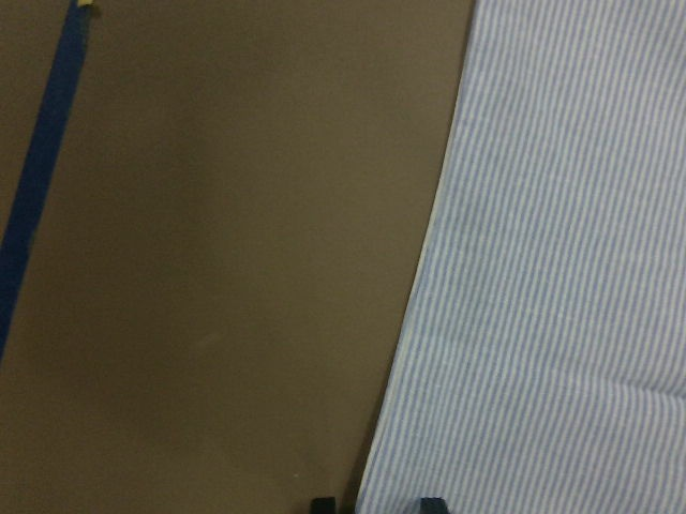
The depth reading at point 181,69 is sixteen centimetres.
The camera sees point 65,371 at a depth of sixteen centimetres.
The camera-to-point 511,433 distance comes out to fifteen centimetres.
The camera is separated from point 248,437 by sixteen centimetres.
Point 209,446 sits sixteen centimetres from the camera.
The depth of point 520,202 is sixteen centimetres.
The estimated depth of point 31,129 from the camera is sixteen centimetres.
